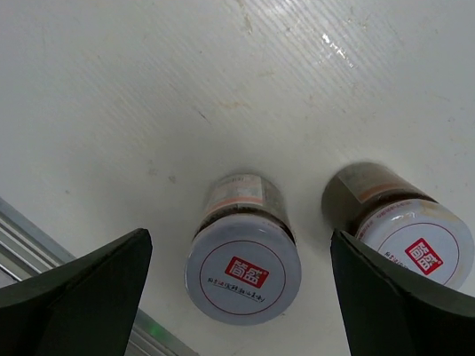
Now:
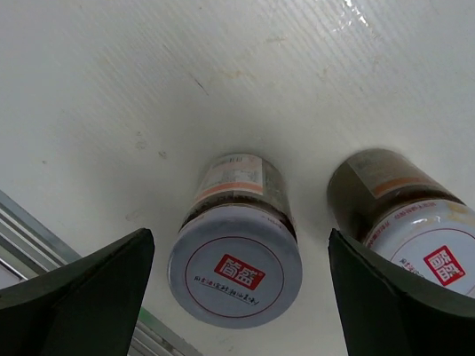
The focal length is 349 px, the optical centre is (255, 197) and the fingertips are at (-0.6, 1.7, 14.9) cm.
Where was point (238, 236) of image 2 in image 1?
[244, 240]
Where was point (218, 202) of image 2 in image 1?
[225, 214]
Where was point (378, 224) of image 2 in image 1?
[364, 223]
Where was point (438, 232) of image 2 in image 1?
[414, 226]
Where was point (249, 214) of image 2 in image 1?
[252, 220]
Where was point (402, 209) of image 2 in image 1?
[383, 209]
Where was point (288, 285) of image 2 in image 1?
[290, 282]
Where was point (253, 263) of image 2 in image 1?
[258, 263]
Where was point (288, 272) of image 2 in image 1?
[288, 270]
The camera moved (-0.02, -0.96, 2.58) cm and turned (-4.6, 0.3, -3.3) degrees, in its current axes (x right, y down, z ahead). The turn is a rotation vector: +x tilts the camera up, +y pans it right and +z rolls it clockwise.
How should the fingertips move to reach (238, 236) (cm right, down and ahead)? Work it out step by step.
In image 1: (244, 240)
Lens distortion: small
Corrected for the turn = (244, 240) rotated by (4.6, -0.3, 3.3) degrees = (241, 211)
Shift in y = 211 - 236 = -25 px
Pixels from centre = 211 - 197 = 14 px
Depth = (focal length × move down - pixels from centre × move ahead) / shift = (349 × (-0.96) - 14 × 2.58) / (-25) = (-335.04 - 36.12) / (-25) = -371.16 / (-25) = 14.8 cm
Right of the camera = (x - centre x) × depth / focal length = (238 - 255) × 14.8 / 349 = -0.7 cm
Down from the camera = (y - centre y) × depth / focal length = (236 - 197) × 14.8 / 349 = 1.7 cm
From the fingertips = (right, down, depth) - fingertips = (-0.7, 1.7, 14.8) - (-0.6, 1.7, 14.9) = (-0.1, 0.0, -0.1) cm
Between the fingers? yes
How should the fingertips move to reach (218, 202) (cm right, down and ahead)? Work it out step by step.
In image 1: (225, 214)
Lens distortion: small
Corrected for the turn = (225, 214) rotated by (4.6, -0.3, 3.3) degrees = (223, 184)
Shift in y = 184 - 202 = -18 px
Pixels from centre = 184 - 197 = -13 px
Depth = (focal length × move down - pixels from centre × move ahead) / shift = (349 × (-0.96) - (-13) × 2.58) / (-18) = (-335.04 - (-33.54)) / (-18) = -301.5 / (-18) = 16.8 cm
Right of the camera = (x - centre x) × depth / focal length = (218 - 255) × 16.8 / 349 = -1.8 cm
Down from the camera = (y - centre y) × depth / focal length = (202 - 197) × 16.8 / 349 = 0.2 cm
From the fingertips = (right, down, depth) - fingertips = (-1.8, 0.2, 16.8) - (-0.6, 1.7, 14.9) = (-1.2, -1.5, 1.9) cm
Between the fingers? no
